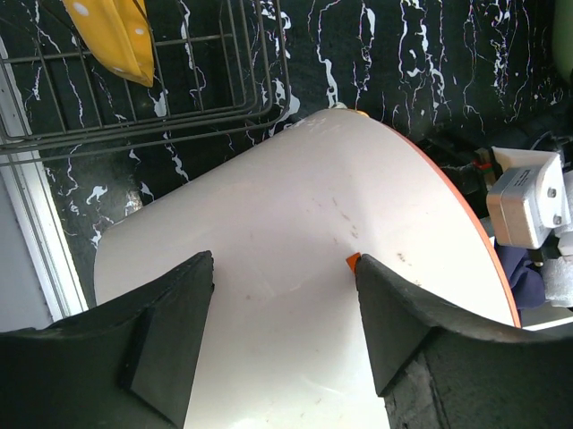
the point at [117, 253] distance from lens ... 17.6 cm
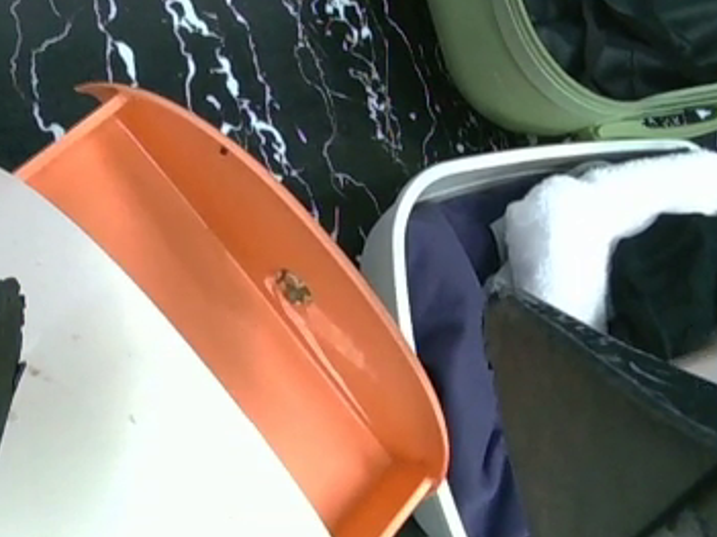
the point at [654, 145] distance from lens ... 62.3 cm
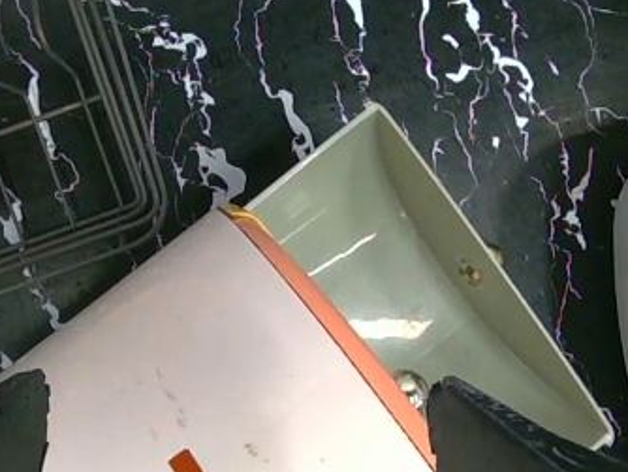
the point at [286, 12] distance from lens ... 45.0 cm
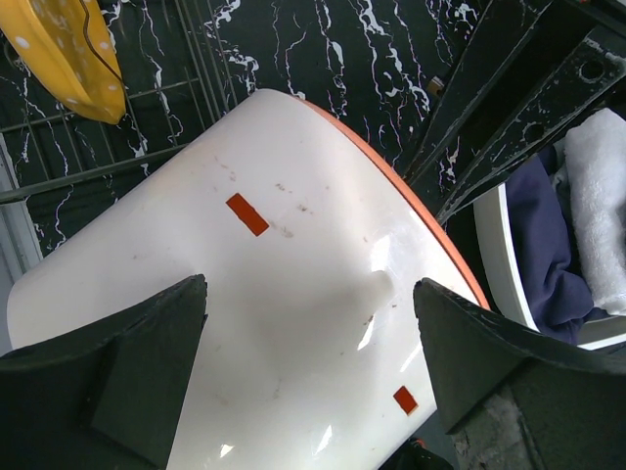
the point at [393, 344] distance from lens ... 16.7 cm
